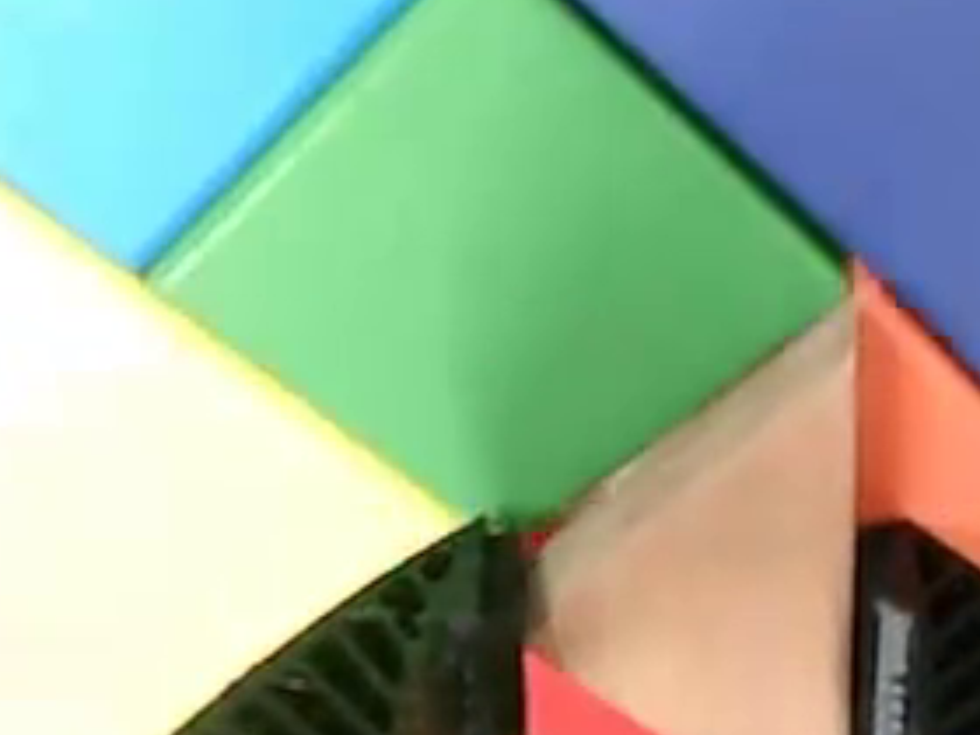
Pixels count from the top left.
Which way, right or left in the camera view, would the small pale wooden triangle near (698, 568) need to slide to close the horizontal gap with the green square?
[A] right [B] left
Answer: [B] left
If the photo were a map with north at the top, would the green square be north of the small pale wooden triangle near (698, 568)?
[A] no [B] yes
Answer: [B] yes
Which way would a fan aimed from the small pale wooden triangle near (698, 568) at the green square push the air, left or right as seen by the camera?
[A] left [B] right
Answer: [A] left
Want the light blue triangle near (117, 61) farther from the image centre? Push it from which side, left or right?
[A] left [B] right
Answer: [B] right
